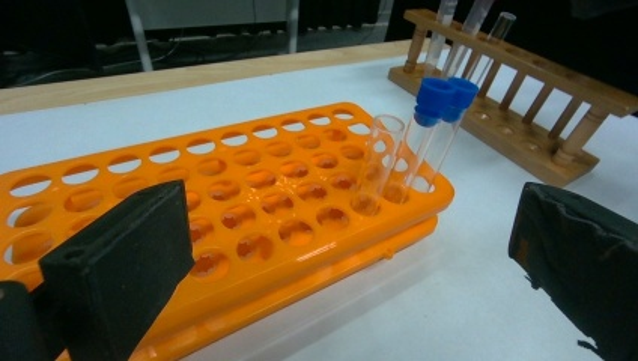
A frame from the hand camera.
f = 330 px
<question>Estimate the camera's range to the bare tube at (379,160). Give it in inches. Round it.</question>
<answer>6 inches</answer>
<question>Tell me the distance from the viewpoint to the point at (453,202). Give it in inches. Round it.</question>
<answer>11 inches</answer>
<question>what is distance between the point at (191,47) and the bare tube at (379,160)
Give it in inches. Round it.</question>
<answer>81 inches</answer>
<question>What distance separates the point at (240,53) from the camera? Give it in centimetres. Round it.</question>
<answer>193 centimetres</answer>
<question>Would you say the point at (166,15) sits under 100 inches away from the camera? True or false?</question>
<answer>True</answer>
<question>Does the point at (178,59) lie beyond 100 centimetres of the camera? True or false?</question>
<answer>True</answer>
